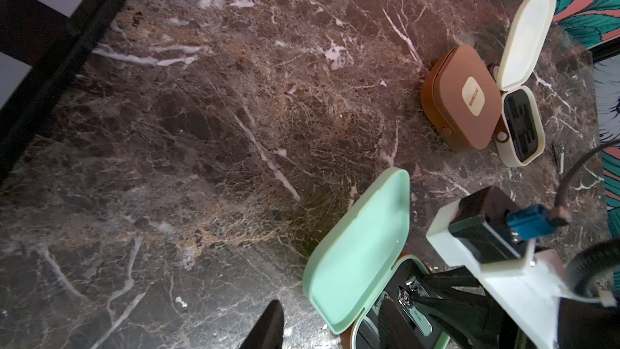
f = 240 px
Question: Sharing only one half of the picture, left or right, which half would mostly show the brown case located at <466, 129>?
A: left B: right
Answer: B: right

Question: To protect a centred gripper from the brown case located at <466, 129>, on which side should a bumper pad go, right or left?
A: left B: right
Answer: B: right

